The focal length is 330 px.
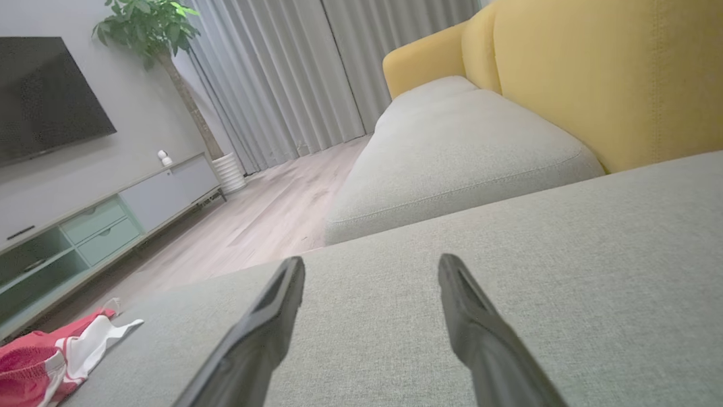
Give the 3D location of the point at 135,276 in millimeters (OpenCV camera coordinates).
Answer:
(-1435, 460, 2065)

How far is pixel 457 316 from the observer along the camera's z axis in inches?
3.22

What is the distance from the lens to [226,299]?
17.27 inches

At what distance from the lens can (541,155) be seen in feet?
2.025

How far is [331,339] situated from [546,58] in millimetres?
870

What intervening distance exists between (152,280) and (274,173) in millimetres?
2007

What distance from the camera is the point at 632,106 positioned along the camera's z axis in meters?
0.512

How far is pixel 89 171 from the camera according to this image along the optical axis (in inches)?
97.52

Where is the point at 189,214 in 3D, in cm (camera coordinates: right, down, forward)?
(-172.0, 11.1, 334.8)

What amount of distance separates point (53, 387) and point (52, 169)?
2.611 m

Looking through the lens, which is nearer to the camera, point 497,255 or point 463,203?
point 497,255

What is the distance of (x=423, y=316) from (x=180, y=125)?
3875 millimetres

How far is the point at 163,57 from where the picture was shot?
327.0 cm

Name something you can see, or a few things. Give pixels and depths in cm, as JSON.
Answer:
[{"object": "garment", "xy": [3, 389], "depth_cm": 32.9}, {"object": "TV stand", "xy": [70, 239], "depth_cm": 187.9}]

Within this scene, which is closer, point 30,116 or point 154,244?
point 30,116

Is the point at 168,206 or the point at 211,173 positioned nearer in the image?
the point at 168,206

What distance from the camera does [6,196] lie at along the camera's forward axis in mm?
1937

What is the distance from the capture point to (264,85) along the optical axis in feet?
12.977
